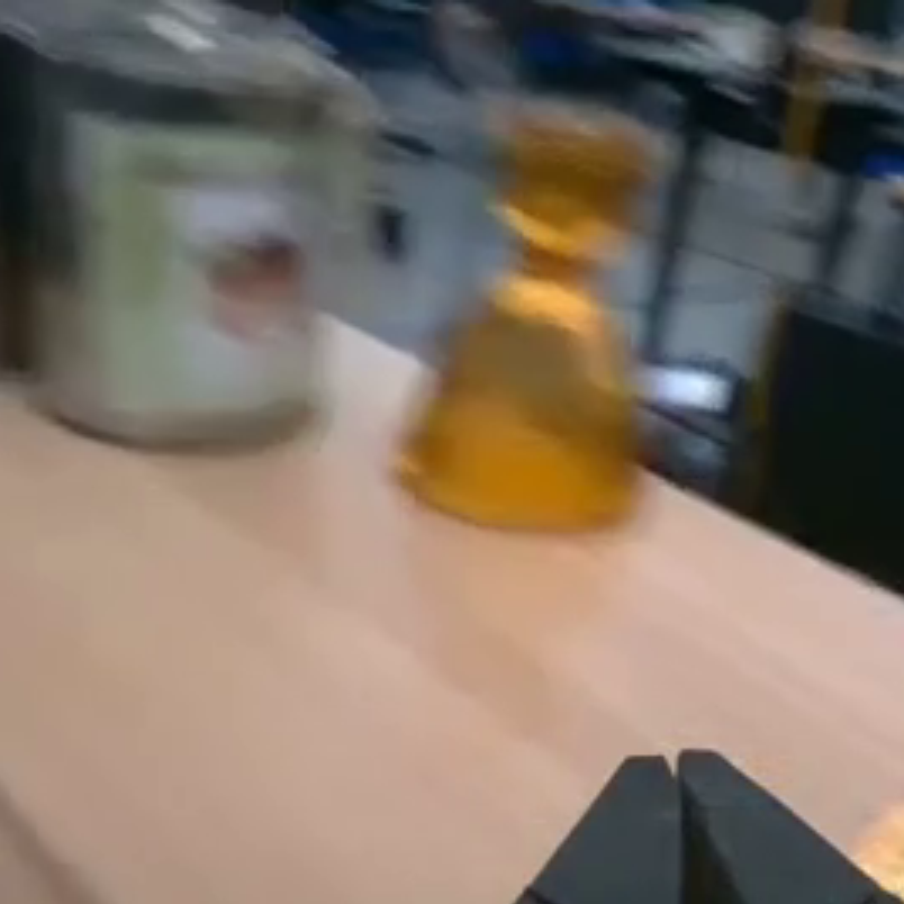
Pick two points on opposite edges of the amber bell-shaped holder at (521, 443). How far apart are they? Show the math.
Actual size ≈ 10.1 cm
Opposite edges: (504, 523), (623, 118)
Apparent size = √((623 − 504)² + (523 − 118)²) = 422 px
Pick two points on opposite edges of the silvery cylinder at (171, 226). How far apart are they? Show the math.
Actual size ≈ 7.7 cm
Opposite edges: (38, 226), (362, 226)
Apparent size = 362 − 38 = 324 px
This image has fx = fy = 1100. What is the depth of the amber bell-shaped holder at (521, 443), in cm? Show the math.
Distance = focal length × actual size ÷ apparent size = 1100 × 10.1 ÷ 422 = 26.3 cm
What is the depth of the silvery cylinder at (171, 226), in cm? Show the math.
Distance = focal length × actual size ÷ apparent size = 1100 × 7.7 ÷ 324 = 26.1 cm
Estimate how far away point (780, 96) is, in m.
2.437
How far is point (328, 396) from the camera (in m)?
0.326
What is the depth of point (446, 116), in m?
6.000
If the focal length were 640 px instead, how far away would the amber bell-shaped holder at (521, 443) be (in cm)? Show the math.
Distance = focal length × actual size ÷ apparent size = 640 × 10.1 ÷ 422 = 15.3 cm
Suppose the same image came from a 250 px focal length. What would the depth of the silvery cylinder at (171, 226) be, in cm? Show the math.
Distance = focal length × actual size ÷ apparent size = 250 × 7.7 ÷ 324 = 5.9 cm
